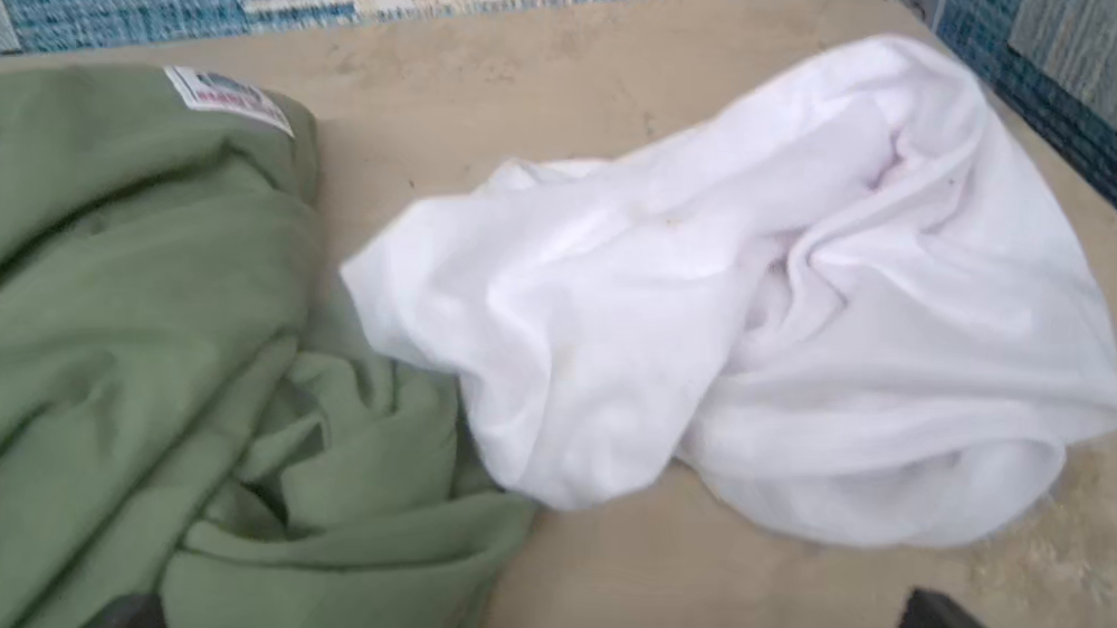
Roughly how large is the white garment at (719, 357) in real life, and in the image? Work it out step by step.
Actual size: about 16.6 cm
Edges: (478, 442), (1073, 235)
Apparent size = sqrt((1073 - 478)^2 + (442 - 235)^2) = 630 px
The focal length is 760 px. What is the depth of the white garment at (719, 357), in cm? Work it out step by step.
Distance from the camera = focal length * actual size / apparent size = 760 * 16.6 / 630 = 20.0 cm
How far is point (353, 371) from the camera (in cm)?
19.5
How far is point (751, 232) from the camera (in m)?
0.188
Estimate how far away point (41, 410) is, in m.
0.166
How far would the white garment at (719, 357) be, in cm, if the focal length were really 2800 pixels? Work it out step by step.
Distance from the camera = focal length * actual size / apparent size = 2800 * 16.6 / 630 = 73.8 cm
